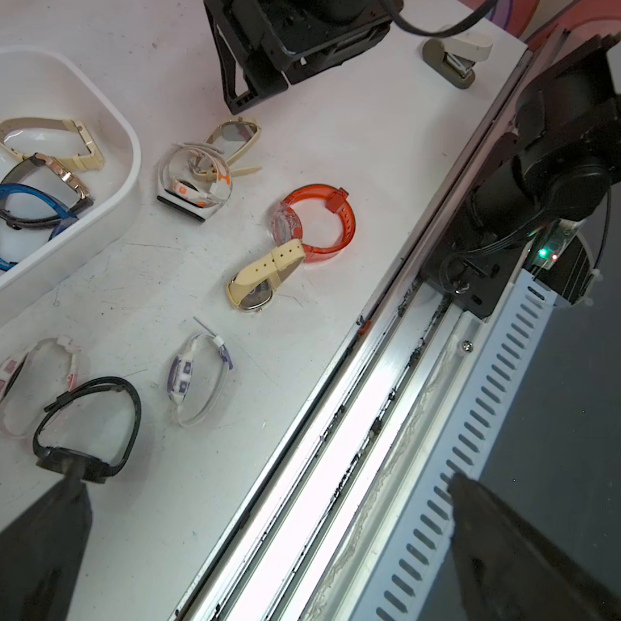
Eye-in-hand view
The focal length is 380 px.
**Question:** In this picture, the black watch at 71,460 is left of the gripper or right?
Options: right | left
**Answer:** left

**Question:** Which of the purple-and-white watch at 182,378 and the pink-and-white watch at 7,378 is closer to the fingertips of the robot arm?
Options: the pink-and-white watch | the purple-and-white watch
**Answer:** the purple-and-white watch

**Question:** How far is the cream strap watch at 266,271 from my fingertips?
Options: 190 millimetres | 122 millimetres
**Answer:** 190 millimetres

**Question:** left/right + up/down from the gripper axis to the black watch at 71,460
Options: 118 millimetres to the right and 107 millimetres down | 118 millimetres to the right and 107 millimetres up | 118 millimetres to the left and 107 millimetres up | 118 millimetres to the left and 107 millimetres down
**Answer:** 118 millimetres to the left and 107 millimetres down

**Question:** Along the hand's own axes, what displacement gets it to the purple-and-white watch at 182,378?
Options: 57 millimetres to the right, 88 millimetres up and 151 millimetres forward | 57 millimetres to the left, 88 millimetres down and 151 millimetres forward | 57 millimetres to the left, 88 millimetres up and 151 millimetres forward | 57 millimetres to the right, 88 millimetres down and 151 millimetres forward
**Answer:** 57 millimetres to the left, 88 millimetres down and 151 millimetres forward

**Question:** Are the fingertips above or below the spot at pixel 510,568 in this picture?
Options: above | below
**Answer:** above

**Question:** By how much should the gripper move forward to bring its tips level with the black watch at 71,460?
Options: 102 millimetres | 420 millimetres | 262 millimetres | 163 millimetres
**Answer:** 102 millimetres

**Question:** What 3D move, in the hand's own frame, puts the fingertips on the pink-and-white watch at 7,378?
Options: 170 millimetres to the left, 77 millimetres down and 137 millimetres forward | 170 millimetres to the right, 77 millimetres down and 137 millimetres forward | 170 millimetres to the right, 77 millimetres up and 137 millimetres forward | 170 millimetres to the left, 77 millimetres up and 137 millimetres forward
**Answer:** 170 millimetres to the left, 77 millimetres down and 137 millimetres forward

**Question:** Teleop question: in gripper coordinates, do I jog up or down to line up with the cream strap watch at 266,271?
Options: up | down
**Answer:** down

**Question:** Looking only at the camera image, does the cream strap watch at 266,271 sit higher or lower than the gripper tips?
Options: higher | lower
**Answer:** higher

